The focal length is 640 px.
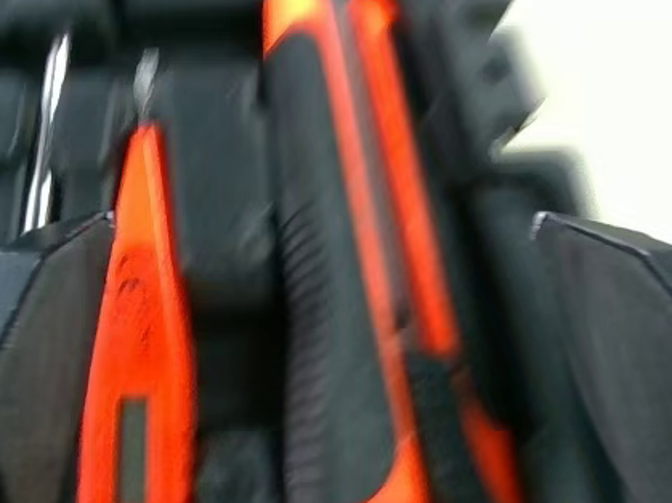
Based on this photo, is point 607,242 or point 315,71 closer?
point 607,242

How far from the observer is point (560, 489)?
106mm

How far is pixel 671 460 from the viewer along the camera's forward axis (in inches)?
2.90

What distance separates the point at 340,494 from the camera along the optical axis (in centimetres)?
9.8

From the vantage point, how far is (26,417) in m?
0.066

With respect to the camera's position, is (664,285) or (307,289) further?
(307,289)

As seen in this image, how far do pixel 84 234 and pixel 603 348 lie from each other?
72 mm

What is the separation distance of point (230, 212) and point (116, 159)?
27 mm

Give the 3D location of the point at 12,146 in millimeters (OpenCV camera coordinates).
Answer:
(-67, -22, 123)

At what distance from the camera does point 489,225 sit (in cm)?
12.3

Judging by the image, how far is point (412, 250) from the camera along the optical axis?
11.4cm

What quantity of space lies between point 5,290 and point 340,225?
0.198 feet

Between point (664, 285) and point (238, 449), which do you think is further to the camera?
point (238, 449)

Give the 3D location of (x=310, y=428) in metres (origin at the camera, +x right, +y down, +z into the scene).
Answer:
(-0.004, 0.029, 0.106)

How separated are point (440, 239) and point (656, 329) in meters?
0.050

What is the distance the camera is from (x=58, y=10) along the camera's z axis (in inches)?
5.31

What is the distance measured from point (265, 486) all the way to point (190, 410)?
0.058 feet

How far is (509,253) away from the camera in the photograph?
0.121 m

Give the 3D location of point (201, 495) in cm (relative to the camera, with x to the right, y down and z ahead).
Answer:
(-2.2, 4.0, 10.5)

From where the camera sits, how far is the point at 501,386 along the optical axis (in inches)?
4.58

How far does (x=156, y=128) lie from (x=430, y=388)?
0.245ft
